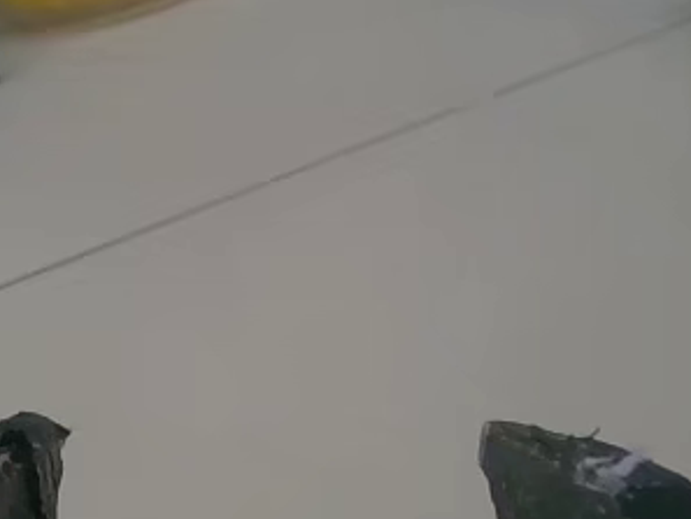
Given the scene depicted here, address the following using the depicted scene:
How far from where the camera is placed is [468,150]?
1.122 feet

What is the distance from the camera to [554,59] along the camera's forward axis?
1.316 ft

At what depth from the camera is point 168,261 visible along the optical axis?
301mm

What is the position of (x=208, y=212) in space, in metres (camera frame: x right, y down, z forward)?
(-0.049, -0.016, 0.325)

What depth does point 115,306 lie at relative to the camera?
283 millimetres

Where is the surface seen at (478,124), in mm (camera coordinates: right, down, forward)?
(47, -49, 359)

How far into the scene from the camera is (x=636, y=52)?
1.303 ft

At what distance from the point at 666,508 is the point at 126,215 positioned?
0.277m

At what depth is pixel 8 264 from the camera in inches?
12.26

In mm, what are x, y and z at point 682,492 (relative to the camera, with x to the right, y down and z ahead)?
(28, 19, 79)

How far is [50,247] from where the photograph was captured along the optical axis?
31.8cm

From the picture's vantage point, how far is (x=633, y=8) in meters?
0.439

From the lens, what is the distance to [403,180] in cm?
32.9
